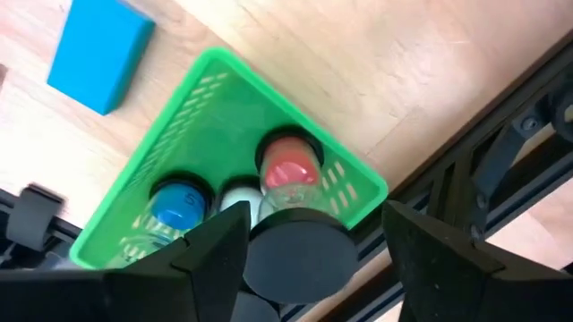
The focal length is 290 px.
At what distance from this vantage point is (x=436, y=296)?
7.4cm

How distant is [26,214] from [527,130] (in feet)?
1.165

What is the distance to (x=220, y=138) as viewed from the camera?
8.01 inches

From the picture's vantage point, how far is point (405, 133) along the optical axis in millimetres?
209

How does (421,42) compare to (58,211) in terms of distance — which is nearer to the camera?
(421,42)

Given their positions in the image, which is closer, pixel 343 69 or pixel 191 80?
pixel 191 80

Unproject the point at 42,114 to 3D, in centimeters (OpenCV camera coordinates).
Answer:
(-16.5, -3.3, 19.5)

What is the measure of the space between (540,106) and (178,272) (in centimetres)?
21.7

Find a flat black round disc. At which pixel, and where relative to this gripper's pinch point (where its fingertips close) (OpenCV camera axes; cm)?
(297, 256), offset (-0.7, 1.4, -0.7)

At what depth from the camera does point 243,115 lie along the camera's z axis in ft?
0.644

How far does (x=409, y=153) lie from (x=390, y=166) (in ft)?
0.055

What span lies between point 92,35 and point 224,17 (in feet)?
0.241

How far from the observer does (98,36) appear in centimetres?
16.0

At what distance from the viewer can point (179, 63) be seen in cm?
18.2

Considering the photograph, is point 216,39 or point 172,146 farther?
point 172,146

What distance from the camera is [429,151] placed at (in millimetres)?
215

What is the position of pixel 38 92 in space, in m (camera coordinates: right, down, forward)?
(-0.162, -0.046, 0.188)

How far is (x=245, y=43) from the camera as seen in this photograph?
0.179 metres
